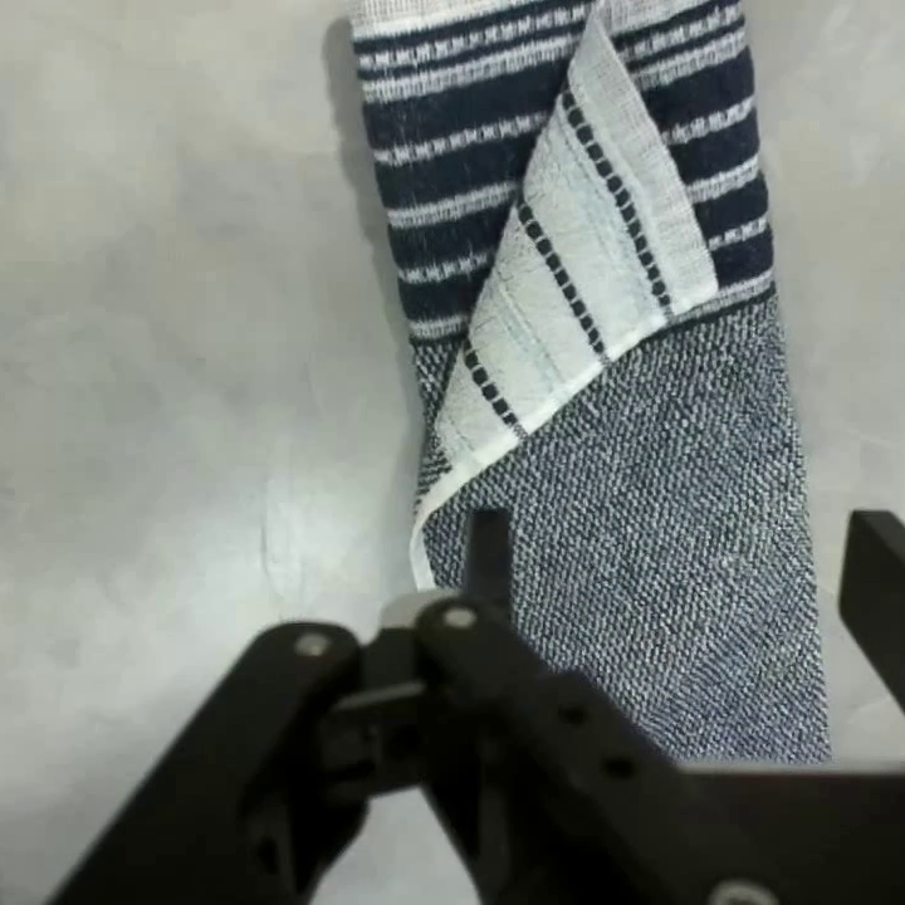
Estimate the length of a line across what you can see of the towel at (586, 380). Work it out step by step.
True size ≈ 13.3 cm
Edge pixels: (422, 398), (783, 359)
Size in pixels = √((783 - 422)² + (398 - 359)²) = 363 px
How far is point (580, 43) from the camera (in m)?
0.281
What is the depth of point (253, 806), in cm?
8.8
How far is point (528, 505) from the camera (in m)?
0.347
